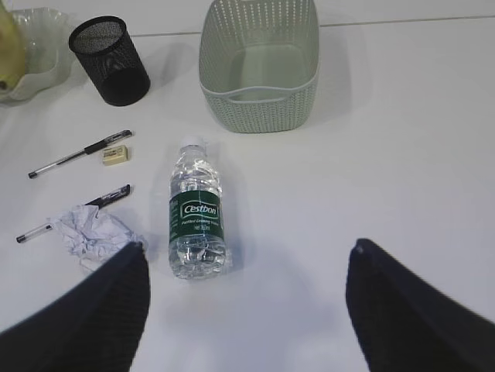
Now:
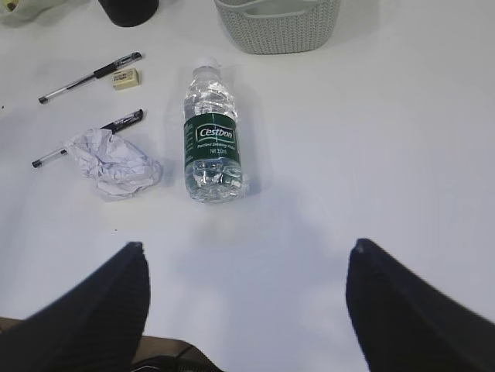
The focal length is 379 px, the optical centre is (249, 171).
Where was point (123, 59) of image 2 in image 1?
[114, 136]
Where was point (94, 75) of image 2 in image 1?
[85, 151]
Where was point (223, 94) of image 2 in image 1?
[208, 171]
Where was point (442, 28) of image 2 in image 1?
[409, 111]
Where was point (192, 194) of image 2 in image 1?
[175, 271]
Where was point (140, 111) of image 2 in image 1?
[127, 186]
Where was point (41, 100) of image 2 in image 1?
[30, 175]
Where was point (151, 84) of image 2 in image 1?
[139, 160]
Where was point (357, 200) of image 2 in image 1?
[339, 275]
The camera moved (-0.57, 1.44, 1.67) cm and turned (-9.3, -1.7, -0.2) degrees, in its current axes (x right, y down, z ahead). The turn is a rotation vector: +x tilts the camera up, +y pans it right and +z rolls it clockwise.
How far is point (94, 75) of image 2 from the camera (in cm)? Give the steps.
Same point in image 1: (85, 151)
Lens distortion: small
Without the rotation = (85, 151) rotated by (9.3, 1.7, 0.2) degrees = (95, 88)
Parallax in y = 88 - 75 = 13 px
Pixels from centre = 88 - 171 = -83 px
Depth = (focal length * move down - pixels from centre * move ahead) / parallax = (379 * 1.44 - (-83) * 1.67) / 13 = (545.76 - (-138.61)) / 13 = 684.37 / 13 = 52.6 cm
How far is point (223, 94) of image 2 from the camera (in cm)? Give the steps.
Same point in image 1: (208, 171)
Lens distortion: small
Without the rotation = (208, 171) rotated by (9.3, 1.7, 0.2) degrees = (219, 109)
Parallax in y = 109 - 94 = 15 px
Pixels from centre = 109 - 171 = -62 px
Depth = (focal length * move down - pixels from centre * move ahead) / parallax = (379 * 1.44 - (-62) * 1.67) / 15 = (545.76 - (-103.54)) / 15 = 649.3 / 15 = 43.3 cm
